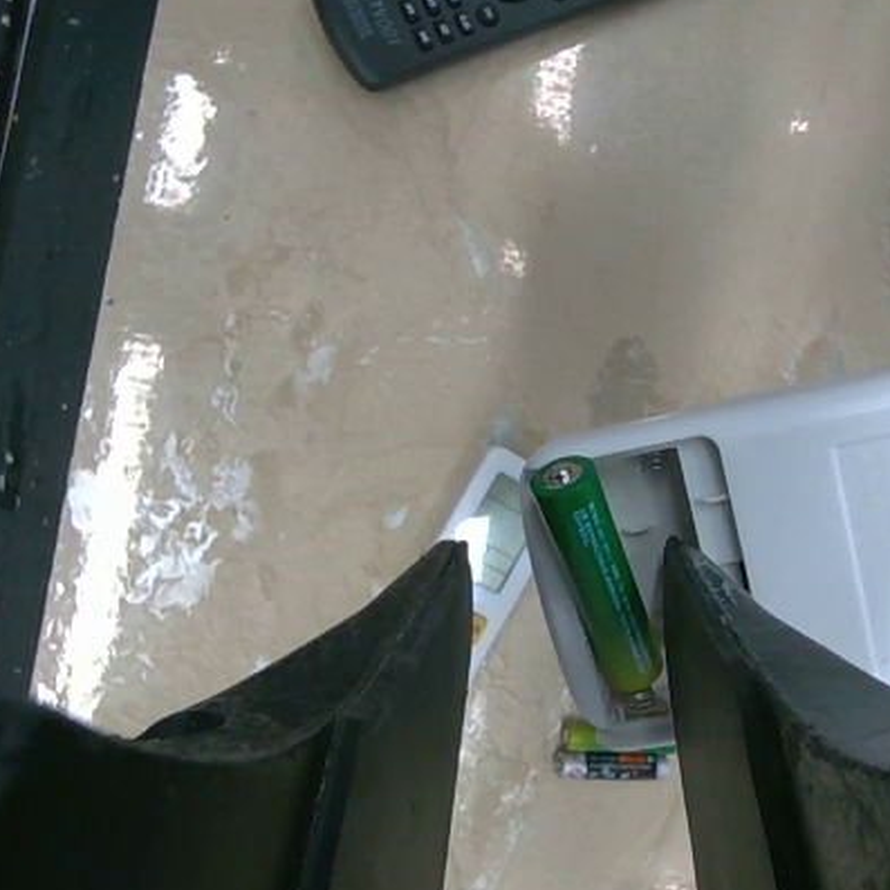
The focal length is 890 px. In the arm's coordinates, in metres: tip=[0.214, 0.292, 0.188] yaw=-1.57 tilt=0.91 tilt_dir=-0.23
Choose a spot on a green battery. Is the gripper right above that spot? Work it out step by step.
Green battery: at (570, 496)
Going straight down, the gripper lands at: (567, 559)
Offset right in the image ≈ -0.004 m
Offset up in the image ≈ 0.011 m
Image right, in the arm's axes = (cos(yaw), sin(yaw)) = (cos(-1.57), sin(-1.57)) = (0.001, -1.000)
Image up, in the arm's axes = (-sin(yaw), cos(yaw)) = (1.000, 0.001)
Move = offset right × image right + offset up × image up = -0.004 × (0.001, -1.000) + 0.011 × (1.000, 0.001) = (0.011, 0.004) m
New position = tip + move = (0.214, 0.292) + (0.011, 0.004) = (0.225, 0.296) m
Length of the move = √(0.011² + 0.004²) = 0.012 m
Lined up (within 0.02 m)? 0.012 < 0.02, so yes
